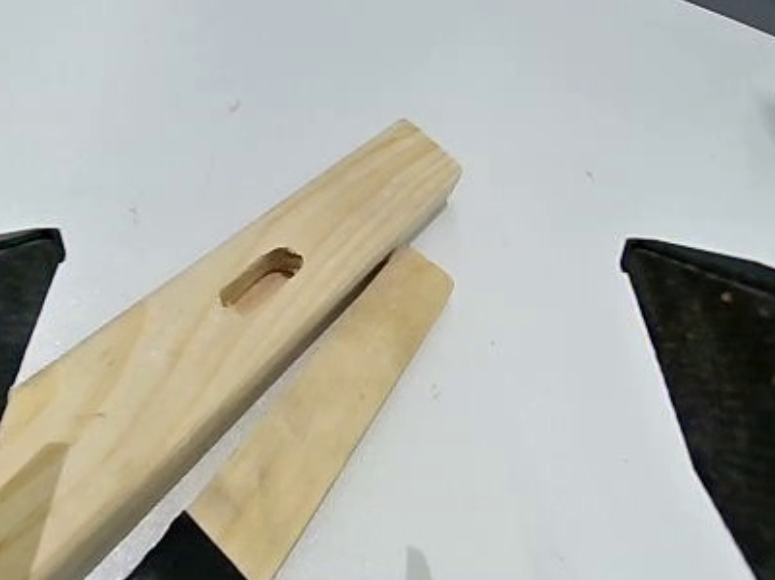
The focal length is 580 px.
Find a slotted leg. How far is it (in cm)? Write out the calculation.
Position in the image: (215, 347)
Endpoints: (102, 328), (217, 439)
Span in pixels = √((217 - 102)² + (439 - 328)²) = 160 px
True span ≈ 4.2 cm
Distance from the camera = focal length · true span / span in pixels = 580 · 4.2 / 160 = 15.2 cm
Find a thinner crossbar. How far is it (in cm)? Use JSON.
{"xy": [312, 422], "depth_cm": 16.4}
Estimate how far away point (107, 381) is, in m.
0.144
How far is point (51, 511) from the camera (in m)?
0.123
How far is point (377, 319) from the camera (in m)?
0.194
